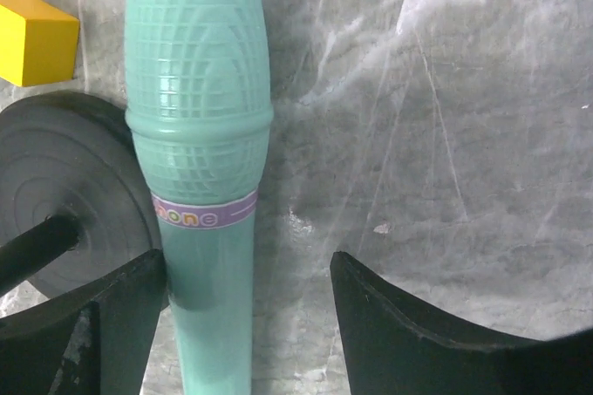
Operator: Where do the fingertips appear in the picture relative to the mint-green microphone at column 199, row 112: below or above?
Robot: Below
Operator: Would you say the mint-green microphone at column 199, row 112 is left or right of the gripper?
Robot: Left
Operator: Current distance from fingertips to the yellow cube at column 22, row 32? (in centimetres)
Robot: Approx. 11.1 cm
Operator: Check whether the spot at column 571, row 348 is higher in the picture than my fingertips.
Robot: No
